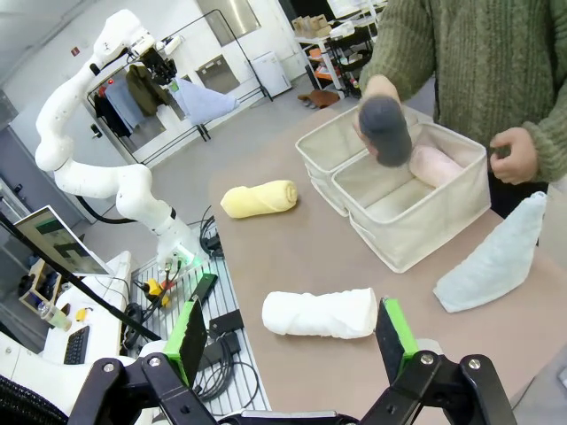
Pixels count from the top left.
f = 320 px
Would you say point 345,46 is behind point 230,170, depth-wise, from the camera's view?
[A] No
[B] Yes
[B]
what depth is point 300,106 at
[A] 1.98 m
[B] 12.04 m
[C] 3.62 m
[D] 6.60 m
[C]
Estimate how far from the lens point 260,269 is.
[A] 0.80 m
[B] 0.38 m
[A]
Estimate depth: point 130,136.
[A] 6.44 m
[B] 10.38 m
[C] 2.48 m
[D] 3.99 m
[D]
